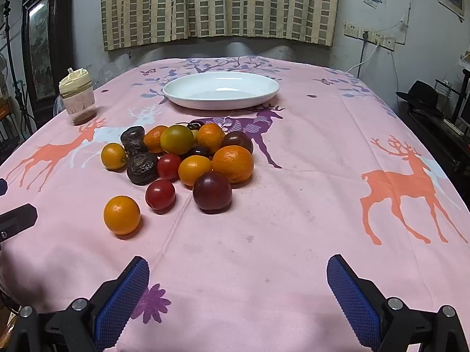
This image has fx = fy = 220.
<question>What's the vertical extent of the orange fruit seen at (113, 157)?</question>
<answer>28 mm</answer>
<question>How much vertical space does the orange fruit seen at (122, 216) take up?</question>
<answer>31 mm</answer>
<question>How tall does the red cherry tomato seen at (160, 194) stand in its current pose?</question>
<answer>23 mm</answer>
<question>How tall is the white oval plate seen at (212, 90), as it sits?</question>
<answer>33 mm</answer>
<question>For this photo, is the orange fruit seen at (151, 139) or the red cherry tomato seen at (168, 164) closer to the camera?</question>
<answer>The red cherry tomato</answer>
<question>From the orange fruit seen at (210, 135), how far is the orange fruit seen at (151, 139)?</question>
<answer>82 mm</answer>
